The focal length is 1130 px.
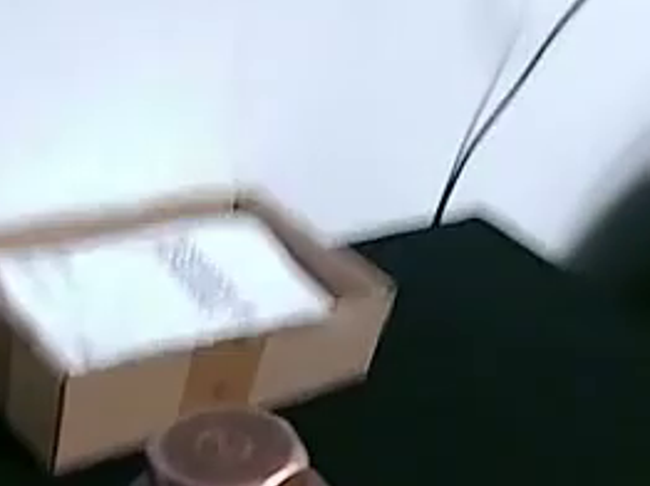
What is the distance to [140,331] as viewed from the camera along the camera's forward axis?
0.47 metres

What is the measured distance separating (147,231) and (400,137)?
0.20m

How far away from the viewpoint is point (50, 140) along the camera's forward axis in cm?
50.0

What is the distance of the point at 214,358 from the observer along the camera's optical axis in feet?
1.57

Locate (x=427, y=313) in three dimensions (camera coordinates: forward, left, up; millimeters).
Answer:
(651, -60, -41)

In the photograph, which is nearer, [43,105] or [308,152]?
[43,105]

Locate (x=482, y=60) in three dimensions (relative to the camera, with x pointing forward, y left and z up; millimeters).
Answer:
(715, -98, 113)

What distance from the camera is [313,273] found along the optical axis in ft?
1.88

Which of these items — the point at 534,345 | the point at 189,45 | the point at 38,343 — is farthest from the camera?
the point at 534,345

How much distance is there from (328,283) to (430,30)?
182mm

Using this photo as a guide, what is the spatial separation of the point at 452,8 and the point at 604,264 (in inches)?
15.96

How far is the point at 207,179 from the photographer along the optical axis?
58.7 centimetres

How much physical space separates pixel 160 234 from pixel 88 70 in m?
0.09

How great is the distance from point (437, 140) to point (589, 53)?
16.1 cm

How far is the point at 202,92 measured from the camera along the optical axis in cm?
55.4

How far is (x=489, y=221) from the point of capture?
798 mm

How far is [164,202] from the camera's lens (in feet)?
1.88

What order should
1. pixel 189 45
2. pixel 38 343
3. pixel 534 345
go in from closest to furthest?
pixel 38 343 < pixel 189 45 < pixel 534 345

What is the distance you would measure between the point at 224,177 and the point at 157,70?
0.281 feet

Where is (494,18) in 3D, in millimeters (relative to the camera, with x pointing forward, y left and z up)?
(702, -104, 137)

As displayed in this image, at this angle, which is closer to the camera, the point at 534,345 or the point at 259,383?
the point at 259,383

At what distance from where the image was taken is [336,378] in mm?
556
